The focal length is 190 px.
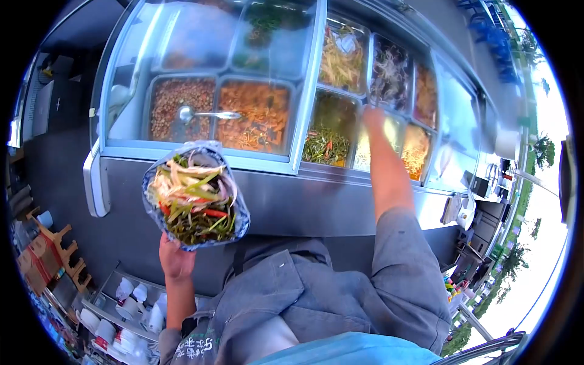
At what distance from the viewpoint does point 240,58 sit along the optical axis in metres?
0.555

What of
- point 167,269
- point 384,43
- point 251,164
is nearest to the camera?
point 167,269

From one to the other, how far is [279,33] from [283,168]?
56.6 cm

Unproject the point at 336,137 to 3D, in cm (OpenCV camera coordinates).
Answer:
(19.1, -18.3, 72.8)

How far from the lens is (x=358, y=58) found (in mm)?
679

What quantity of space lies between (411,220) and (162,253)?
0.483 meters

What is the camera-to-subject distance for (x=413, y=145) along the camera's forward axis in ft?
2.708

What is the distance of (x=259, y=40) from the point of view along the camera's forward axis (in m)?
0.570

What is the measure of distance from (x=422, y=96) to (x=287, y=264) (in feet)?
3.555

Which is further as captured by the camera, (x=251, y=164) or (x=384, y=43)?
(x=384, y=43)

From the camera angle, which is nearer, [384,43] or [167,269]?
[167,269]

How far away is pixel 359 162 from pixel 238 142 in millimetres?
531

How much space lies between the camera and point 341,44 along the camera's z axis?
0.651 m

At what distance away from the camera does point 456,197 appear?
2.487 feet

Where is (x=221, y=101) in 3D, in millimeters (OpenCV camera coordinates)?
(-246, -295, 602)

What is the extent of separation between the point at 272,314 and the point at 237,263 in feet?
0.965

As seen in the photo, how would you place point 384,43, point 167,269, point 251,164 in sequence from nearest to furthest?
1. point 167,269
2. point 251,164
3. point 384,43

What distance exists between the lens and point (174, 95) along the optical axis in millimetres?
551

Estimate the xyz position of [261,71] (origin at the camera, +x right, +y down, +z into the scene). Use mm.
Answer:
(-100, -401, 585)

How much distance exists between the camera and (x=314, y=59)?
1.381ft

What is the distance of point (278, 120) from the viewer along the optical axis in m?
0.666

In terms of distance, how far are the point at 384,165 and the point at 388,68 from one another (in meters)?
0.631
